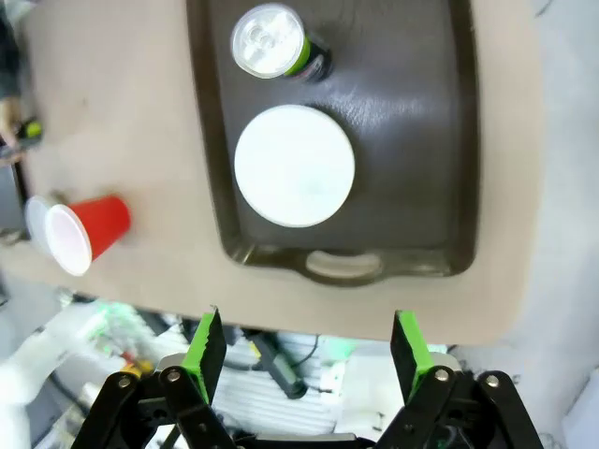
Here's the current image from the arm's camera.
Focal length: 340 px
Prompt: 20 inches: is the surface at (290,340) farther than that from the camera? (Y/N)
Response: Y

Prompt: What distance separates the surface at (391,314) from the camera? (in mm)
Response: About 403 millimeters from the camera.

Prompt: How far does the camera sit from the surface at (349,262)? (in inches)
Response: I'd say 15.1 inches.

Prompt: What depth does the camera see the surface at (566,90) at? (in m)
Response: Its depth is about 0.894 meters.

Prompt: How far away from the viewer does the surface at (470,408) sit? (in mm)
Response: Roughly 85 millimeters from the viewpoint.

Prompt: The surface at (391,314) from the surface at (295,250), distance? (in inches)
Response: Just about 5.7 inches.

